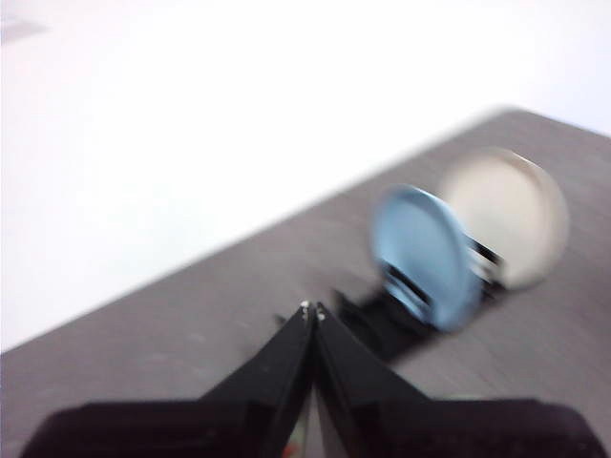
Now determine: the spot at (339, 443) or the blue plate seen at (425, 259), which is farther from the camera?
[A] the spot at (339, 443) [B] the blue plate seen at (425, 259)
[B]
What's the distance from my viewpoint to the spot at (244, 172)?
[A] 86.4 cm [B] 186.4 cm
[A]
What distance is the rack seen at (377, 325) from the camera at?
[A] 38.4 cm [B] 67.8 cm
[B]
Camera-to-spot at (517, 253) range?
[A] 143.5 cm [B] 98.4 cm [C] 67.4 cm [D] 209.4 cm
[C]
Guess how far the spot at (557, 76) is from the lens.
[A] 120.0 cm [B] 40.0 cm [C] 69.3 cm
[A]
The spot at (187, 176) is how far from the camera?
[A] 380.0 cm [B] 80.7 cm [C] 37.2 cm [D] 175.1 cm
[B]
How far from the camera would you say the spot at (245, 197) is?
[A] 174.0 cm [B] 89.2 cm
[B]
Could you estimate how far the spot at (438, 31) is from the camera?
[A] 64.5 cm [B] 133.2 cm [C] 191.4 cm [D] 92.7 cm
[D]
